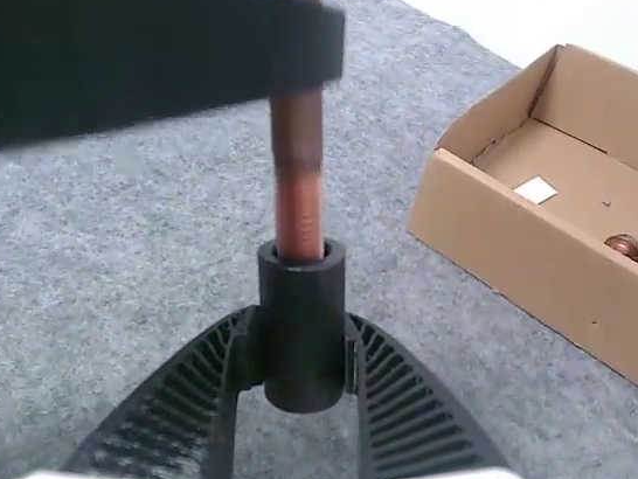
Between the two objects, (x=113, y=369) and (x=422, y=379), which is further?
(x=113, y=369)

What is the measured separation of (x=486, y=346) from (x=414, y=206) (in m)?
0.091

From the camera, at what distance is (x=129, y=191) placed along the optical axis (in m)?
0.332

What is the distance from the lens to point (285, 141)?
0.356 ft

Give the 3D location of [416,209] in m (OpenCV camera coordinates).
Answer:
(0.059, -0.018, 0.319)

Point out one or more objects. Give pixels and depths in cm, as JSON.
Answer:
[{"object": "black sleeve", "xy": [300, 324], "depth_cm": 11.9}]

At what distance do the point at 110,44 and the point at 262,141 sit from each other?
0.289 metres

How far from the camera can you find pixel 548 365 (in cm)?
28.6

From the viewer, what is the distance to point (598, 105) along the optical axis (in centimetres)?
39.1

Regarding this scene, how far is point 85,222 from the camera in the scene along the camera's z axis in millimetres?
313

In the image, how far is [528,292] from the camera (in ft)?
0.972

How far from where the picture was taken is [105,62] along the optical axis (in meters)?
0.089

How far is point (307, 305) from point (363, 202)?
0.779ft

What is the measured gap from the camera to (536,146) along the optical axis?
0.404 meters

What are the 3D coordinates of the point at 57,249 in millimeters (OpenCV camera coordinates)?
(-146, 5, 299)

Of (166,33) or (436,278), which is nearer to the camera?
(166,33)

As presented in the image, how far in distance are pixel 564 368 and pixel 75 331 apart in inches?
10.15

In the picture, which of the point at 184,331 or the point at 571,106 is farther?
the point at 571,106
